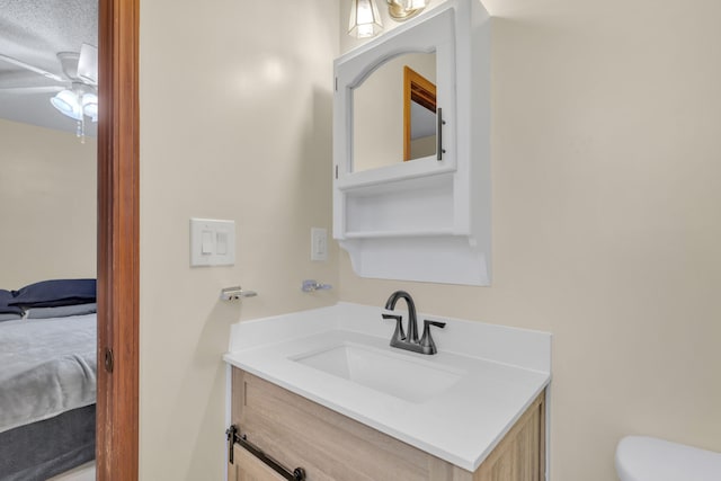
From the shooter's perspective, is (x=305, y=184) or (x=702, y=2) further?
(x=305, y=184)

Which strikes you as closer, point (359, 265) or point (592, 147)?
point (592, 147)

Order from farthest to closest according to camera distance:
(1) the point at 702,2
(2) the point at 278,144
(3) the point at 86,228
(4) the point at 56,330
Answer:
(3) the point at 86,228
(4) the point at 56,330
(2) the point at 278,144
(1) the point at 702,2

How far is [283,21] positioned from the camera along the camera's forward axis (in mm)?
1178

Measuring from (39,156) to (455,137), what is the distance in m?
4.16

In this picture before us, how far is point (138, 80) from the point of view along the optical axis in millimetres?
846

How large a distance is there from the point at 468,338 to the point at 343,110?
2.84 feet

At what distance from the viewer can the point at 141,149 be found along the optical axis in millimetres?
851

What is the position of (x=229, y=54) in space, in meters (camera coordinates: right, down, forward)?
(-0.41, -0.58, 1.03)

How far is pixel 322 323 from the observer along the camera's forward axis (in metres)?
1.30

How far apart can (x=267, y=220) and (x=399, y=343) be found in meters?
0.61

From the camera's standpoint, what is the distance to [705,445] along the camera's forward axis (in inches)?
26.8

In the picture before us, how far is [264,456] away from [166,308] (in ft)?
1.58

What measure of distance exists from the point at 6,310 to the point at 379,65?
10.8 feet

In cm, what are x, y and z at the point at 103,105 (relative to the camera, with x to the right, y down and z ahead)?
(-67, -35, 85)

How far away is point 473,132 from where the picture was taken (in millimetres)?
896

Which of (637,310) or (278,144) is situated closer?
(637,310)

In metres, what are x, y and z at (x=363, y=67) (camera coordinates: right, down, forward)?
(0.01, -0.58, 1.10)

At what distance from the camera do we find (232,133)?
104cm

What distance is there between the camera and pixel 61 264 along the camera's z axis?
3285 millimetres

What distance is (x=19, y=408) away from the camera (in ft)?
4.41

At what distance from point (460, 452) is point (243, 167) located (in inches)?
37.7

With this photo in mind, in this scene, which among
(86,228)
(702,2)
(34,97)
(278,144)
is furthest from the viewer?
(86,228)
